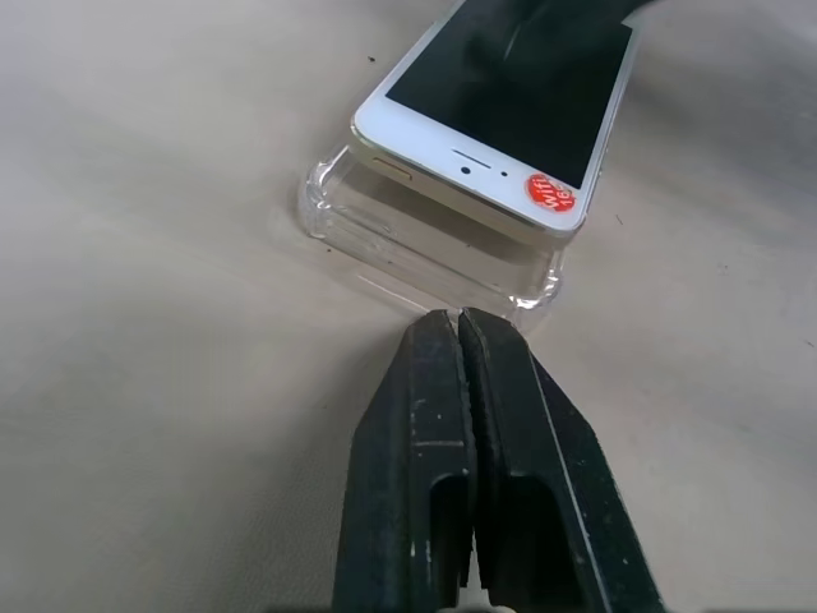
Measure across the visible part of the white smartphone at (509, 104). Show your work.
True size ≈ 5.5 cm
Edges: (395, 69), (608, 135)
Size in the image = √((608 - 395)² + (135 - 69)²) = 223 px
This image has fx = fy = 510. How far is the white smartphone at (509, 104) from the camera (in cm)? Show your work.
Distance from the camera = focal length × true size / size in the image = 510 × 5.5 / 223 = 12.6 cm
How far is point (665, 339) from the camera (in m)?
0.120
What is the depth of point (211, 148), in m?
0.115
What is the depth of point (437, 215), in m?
0.119
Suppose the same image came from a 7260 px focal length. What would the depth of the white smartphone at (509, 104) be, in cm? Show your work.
Distance from the camera = focal length × true size / size in the image = 7260 × 5.5 / 223 = 179.1 cm
